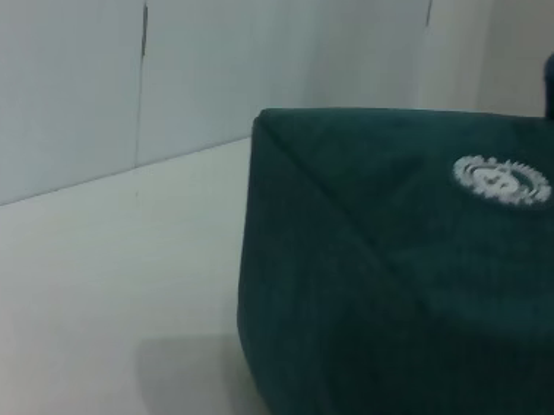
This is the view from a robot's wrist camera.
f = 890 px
Depth of the spot at pixel (44, 386) from the viewer? I need it in cm. Roughly is fine.

41 centimeters

Distance of the spot at pixel (208, 412) from the lens? I need it in cm. Roughly is fine.

40 centimeters

30 centimeters — is the spot at pixel (51, 212) closer than that to the camera?

No

Along the viewing direction, how far away is the spot at pixel (113, 181)? I need it in cm. Roughly is fine.

74 centimeters

Which one is closer up, the spot at pixel (212, 202) or the spot at pixel (431, 48)?

The spot at pixel (212, 202)

Roughly how far is the spot at pixel (44, 386) from the spot at pixel (199, 75) in the actual scene? I need it in cm. Roughly is fine.

47 centimeters

Is the spot at pixel (199, 75) less than 200 centimeters out from the lens?

Yes

How far does the spot at pixel (113, 181) sit from the spot at pixel (51, 212)? I need it in cm. Roughly is fine.

10 centimeters

